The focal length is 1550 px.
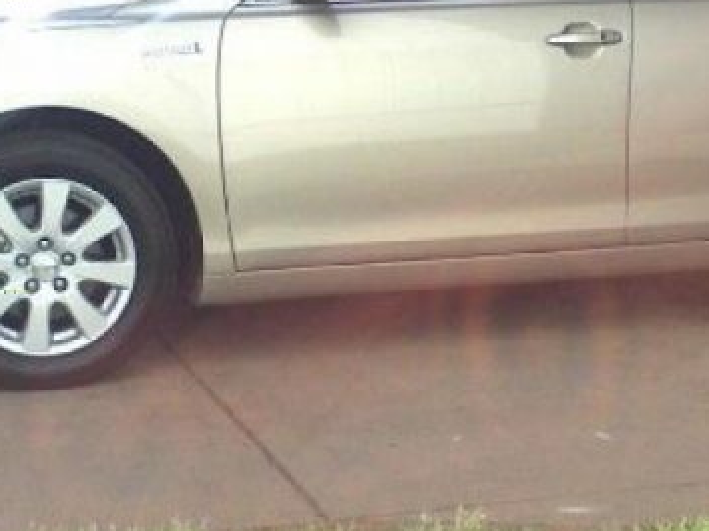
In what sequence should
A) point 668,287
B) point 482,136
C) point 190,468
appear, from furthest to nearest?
1. point 668,287
2. point 482,136
3. point 190,468

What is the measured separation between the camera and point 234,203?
15.2 feet

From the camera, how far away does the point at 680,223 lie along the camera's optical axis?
511 cm

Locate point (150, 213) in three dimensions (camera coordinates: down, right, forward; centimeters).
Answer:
(-15, -60, 458)

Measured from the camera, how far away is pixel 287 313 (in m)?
5.51

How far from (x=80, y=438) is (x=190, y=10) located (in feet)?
4.25

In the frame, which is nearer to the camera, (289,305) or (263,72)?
(263,72)

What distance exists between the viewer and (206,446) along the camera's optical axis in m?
4.21

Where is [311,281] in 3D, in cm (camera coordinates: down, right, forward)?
(5, -13, 479)

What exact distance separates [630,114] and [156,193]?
1.54m

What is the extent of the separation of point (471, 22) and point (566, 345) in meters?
1.14

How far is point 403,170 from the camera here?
475 cm

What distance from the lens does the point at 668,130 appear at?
501 cm

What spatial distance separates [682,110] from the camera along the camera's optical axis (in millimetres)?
5014

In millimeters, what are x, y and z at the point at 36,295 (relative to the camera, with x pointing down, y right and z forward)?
(85, -918, 4540)

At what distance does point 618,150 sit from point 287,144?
1098mm

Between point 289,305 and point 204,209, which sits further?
point 289,305

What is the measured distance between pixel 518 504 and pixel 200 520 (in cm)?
78

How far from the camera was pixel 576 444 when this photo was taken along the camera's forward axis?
4.27 metres

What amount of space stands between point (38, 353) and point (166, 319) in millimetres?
464

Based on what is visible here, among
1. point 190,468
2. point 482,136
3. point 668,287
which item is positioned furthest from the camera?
point 668,287

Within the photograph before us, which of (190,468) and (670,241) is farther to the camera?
(670,241)

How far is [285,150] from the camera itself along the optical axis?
4.65m
